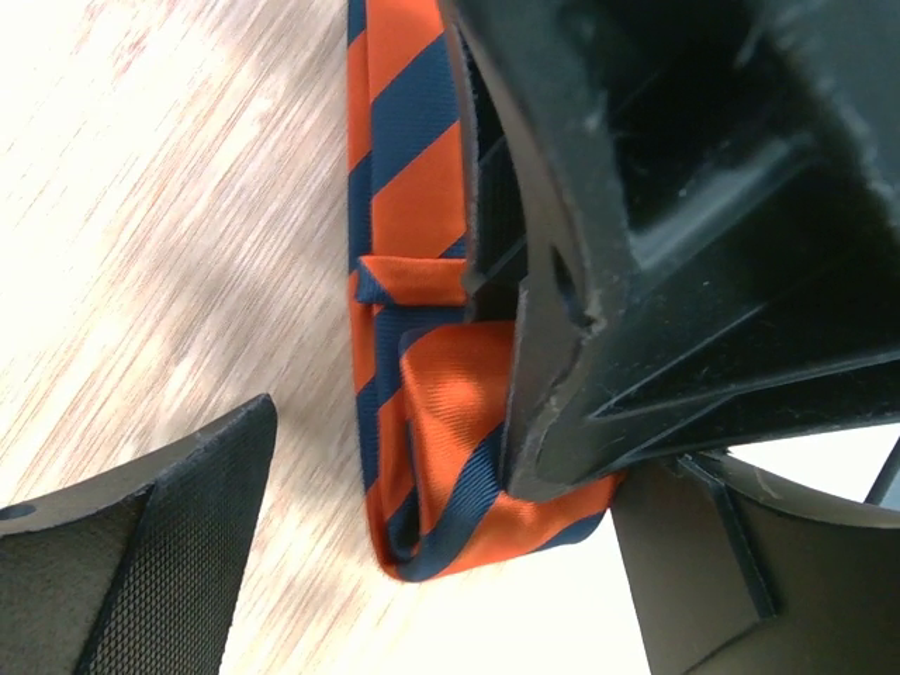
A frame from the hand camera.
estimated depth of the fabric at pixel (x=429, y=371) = 4 inches
